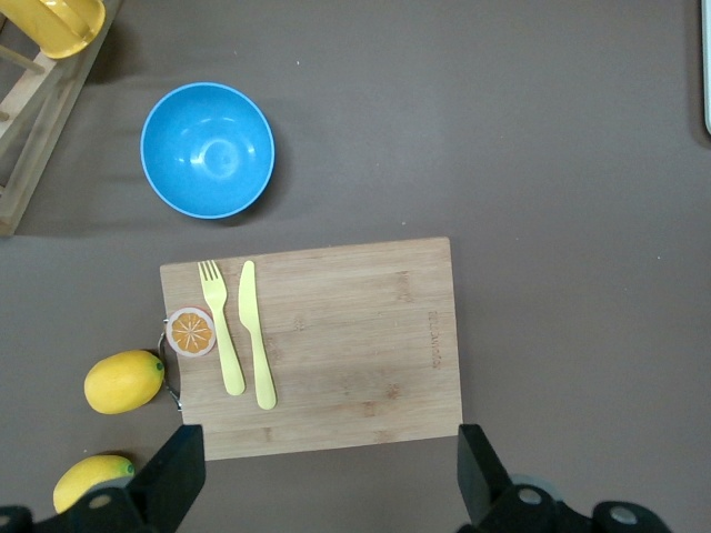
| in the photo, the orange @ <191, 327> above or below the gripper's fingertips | above |
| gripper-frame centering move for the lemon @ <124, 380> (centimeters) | 23.9 left, then 7.9 down |
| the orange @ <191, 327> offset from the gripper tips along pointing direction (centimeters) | 32.0 |
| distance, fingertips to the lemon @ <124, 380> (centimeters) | 37.8 |
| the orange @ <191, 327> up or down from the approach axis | down |
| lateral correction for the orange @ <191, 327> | left |
